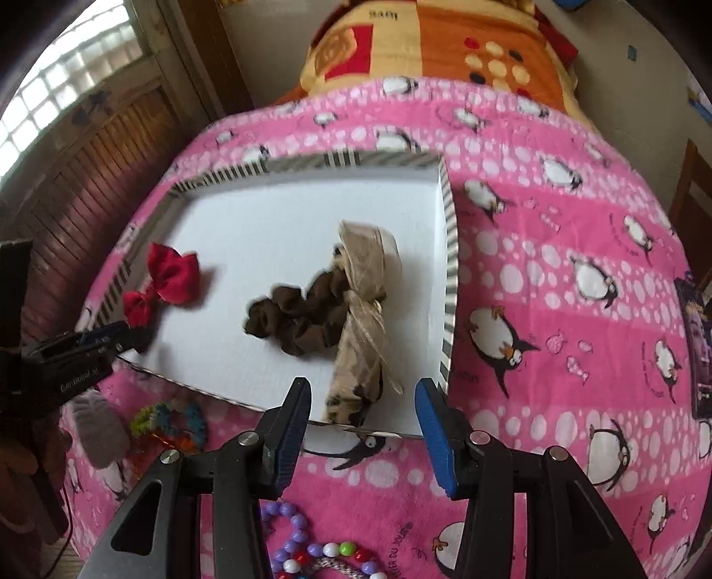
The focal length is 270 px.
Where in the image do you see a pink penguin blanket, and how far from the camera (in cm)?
(555,267), 17.9 cm

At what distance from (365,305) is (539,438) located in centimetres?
13.6

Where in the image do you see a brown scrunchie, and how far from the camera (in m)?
(297, 318), 0.168 m

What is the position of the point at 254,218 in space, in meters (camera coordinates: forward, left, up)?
(0.248, 0.103, 0.098)

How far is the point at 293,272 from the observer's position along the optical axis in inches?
8.19

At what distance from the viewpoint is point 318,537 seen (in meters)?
0.122

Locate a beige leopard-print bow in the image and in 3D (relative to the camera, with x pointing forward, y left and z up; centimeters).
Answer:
[362,320], at (14.5, -0.2, -0.2)

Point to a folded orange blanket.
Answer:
[445,45]

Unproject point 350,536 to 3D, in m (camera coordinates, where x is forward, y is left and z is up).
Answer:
(0.121, 0.004, -0.127)

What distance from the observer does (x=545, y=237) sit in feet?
0.630

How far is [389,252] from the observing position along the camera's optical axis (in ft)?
0.555

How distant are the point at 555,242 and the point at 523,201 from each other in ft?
0.174

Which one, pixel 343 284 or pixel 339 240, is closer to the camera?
pixel 343 284

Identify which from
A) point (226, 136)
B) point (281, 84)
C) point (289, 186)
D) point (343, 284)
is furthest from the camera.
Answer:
point (281, 84)

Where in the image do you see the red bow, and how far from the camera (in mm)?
(164,284), 206 mm

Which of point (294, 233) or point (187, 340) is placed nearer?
point (187, 340)

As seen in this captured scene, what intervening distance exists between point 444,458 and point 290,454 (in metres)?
0.047

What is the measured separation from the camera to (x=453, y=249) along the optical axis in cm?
16.0

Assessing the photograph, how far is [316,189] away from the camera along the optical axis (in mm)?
251

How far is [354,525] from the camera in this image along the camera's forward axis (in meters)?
0.124

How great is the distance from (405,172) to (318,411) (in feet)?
0.709

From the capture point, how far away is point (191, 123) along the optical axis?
0.467 m
